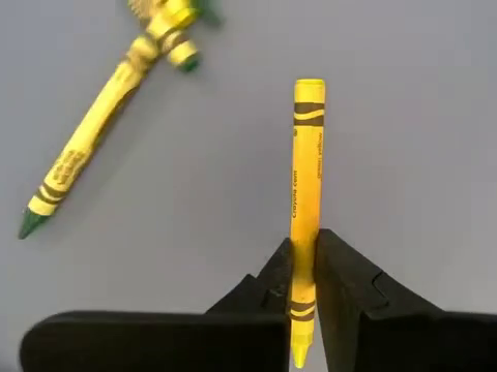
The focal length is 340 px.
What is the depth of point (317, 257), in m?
0.086
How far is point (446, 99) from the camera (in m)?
0.131
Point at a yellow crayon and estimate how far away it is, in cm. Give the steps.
Location: (142, 55)
Edge pixels: (20, 238), (151, 40)
Size in pixels = sqrt((151 - 20)**2 + (238 - 40)**2) = 237 px
Physical size ~ 9.3 cm
Distance from the camera = focal length * physical size / size in pixels = 340 * 9.3 / 237 = 13.3 cm
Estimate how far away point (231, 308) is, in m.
0.059
